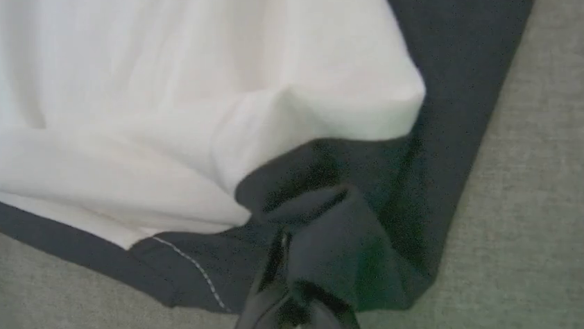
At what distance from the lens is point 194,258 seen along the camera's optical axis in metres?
0.130

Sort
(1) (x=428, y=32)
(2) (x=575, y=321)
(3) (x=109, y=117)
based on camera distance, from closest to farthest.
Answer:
(2) (x=575, y=321) → (1) (x=428, y=32) → (3) (x=109, y=117)

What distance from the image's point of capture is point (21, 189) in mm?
149

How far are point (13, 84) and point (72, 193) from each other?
0.239 ft

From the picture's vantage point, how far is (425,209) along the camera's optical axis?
0.107 meters

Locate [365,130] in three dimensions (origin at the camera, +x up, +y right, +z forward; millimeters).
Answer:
(10, 23, 108)

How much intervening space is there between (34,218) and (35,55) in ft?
0.268

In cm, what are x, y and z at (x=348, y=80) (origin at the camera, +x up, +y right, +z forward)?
(2.7, 1.8, 11.4)

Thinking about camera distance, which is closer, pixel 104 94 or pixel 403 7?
pixel 403 7

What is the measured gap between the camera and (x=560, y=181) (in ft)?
0.299

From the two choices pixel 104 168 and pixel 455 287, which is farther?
pixel 104 168

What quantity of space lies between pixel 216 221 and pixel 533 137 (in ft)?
0.349

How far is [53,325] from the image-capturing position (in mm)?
136

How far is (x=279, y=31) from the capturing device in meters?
0.139

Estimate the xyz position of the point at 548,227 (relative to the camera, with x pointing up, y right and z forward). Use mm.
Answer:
(-17, 71, 90)

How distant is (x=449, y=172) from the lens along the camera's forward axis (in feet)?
0.352

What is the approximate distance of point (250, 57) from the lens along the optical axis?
0.139 m

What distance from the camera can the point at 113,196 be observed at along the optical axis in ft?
0.450

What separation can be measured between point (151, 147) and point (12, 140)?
0.245ft

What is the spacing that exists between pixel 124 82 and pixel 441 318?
0.501 feet

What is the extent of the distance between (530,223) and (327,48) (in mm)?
84

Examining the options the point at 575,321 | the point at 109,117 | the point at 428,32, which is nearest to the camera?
the point at 575,321

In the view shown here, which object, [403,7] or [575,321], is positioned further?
[403,7]
